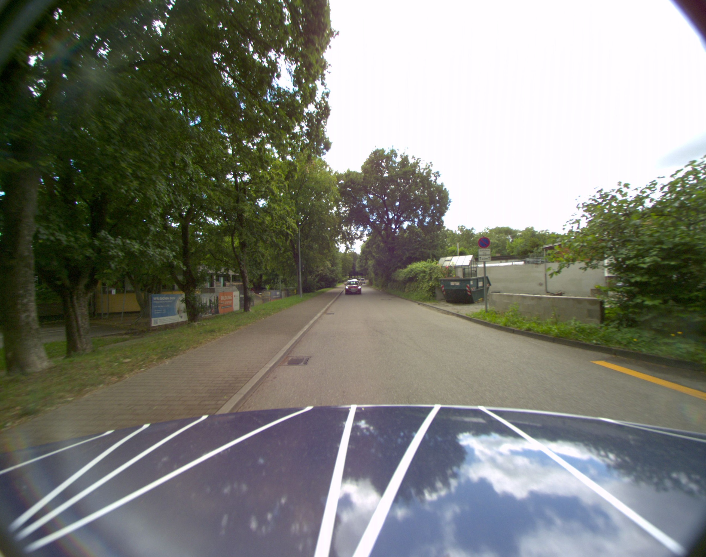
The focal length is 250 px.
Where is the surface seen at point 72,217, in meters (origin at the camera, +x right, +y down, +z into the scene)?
(-6.14, -1.40, 5.40)

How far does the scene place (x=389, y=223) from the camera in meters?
34.7

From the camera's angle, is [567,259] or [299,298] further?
[299,298]

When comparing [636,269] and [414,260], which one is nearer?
[636,269]

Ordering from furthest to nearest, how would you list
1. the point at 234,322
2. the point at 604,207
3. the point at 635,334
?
the point at 234,322 → the point at 604,207 → the point at 635,334

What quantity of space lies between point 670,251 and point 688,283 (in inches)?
36.2

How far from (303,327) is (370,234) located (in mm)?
32199

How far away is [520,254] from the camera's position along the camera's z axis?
1033 inches

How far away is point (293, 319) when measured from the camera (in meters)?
10.1

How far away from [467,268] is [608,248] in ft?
53.0

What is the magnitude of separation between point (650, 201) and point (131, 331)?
20283mm

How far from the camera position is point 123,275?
596 cm

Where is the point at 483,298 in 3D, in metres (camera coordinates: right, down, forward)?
(7.85, 1.06, 15.05)

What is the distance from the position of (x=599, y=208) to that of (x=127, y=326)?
2121 cm

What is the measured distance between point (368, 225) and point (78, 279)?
35.3 m

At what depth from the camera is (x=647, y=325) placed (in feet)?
15.5

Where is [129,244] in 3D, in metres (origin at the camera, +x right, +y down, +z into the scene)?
(-5.61, -0.91, 6.17)

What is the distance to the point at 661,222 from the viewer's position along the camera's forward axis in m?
5.18

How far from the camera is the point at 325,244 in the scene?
101 ft

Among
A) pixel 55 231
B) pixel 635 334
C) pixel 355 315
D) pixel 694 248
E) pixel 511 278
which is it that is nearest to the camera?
pixel 694 248

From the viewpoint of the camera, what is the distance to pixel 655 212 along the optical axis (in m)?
5.06

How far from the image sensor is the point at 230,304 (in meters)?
21.9

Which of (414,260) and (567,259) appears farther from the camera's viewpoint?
(414,260)
